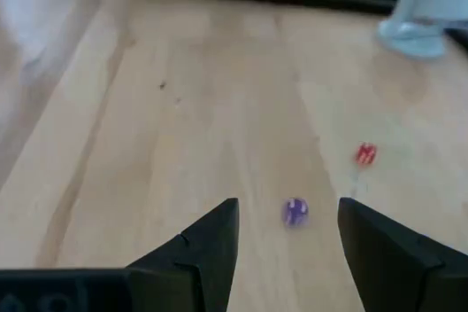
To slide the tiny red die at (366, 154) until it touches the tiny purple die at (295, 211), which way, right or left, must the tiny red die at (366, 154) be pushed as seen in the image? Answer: left
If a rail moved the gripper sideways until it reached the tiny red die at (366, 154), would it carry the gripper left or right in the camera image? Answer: right
